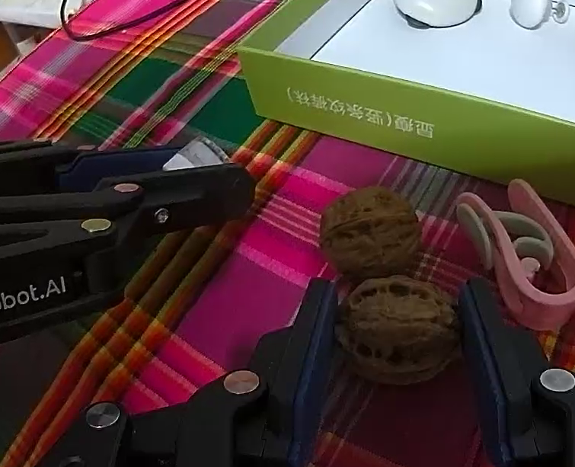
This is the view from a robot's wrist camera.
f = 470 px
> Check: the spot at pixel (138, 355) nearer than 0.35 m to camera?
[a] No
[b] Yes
b
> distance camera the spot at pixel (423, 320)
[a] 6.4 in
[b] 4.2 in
b
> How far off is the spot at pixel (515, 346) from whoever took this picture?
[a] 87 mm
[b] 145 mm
a
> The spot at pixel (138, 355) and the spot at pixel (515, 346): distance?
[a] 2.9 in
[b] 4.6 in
b
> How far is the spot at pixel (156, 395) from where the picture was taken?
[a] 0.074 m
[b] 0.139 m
b
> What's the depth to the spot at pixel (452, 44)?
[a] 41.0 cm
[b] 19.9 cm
b
